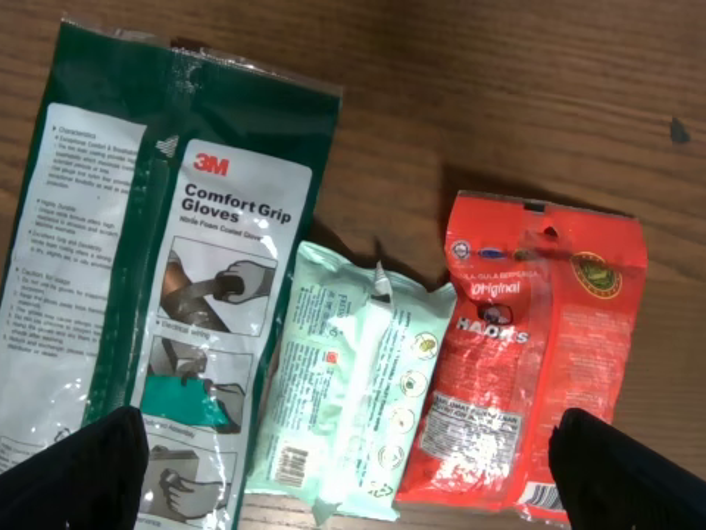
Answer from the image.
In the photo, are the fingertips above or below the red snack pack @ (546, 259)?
below
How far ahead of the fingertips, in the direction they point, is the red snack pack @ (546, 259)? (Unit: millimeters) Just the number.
139
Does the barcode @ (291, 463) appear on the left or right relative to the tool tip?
left
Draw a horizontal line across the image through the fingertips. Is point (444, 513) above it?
no
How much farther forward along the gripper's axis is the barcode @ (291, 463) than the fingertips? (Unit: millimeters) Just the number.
94
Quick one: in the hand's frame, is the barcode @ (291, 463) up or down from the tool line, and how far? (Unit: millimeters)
down: 114
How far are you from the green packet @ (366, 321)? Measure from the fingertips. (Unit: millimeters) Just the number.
131
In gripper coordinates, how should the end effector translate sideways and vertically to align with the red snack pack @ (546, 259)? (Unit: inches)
right: 3.9, down: 1.1
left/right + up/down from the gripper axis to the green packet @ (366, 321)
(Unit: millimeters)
right: 10, down: 51
